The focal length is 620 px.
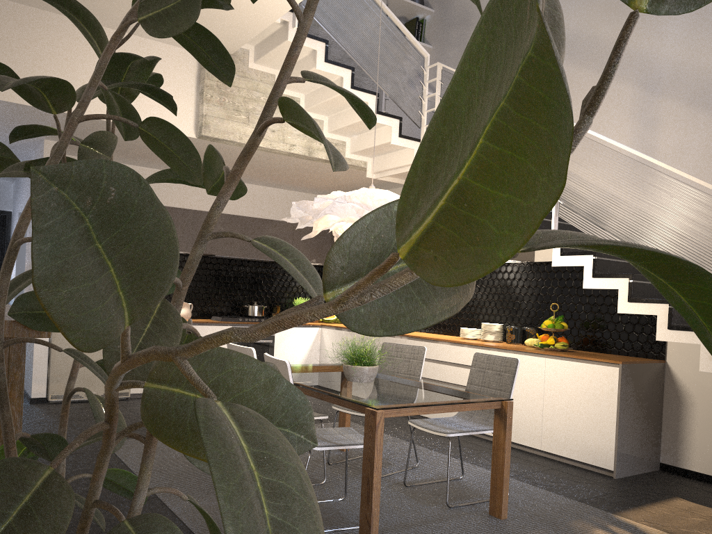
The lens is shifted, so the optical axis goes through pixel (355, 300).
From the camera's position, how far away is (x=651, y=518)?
379 cm

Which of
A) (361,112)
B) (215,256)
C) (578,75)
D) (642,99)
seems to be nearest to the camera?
(361,112)

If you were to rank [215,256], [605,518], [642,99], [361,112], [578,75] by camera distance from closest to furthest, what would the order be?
[361,112], [605,518], [642,99], [578,75], [215,256]

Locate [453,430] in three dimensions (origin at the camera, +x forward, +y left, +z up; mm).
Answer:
(3858, -612, -814)

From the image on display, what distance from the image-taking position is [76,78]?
17.5ft

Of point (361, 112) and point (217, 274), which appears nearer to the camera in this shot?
point (361, 112)

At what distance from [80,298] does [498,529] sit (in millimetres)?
3445

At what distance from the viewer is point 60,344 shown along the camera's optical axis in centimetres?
642

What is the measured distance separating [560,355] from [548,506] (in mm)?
1545

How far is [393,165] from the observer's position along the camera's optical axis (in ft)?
21.4

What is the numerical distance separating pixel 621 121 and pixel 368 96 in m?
2.28

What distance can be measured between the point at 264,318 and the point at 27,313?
6.76m

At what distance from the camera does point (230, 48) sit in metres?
5.79

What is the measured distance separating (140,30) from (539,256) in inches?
168

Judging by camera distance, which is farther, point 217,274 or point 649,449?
point 217,274

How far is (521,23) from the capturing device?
28cm

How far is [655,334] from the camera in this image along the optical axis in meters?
5.05

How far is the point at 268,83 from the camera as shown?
6.16 m

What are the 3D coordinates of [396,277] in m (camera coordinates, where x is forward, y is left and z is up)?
(0.44, -0.03, 0.02)

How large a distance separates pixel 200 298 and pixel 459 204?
7.87m

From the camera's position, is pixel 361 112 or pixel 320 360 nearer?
pixel 361 112

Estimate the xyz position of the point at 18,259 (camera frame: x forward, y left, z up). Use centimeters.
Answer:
(838, 459, 57)

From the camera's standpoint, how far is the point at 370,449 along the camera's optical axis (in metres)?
3.10
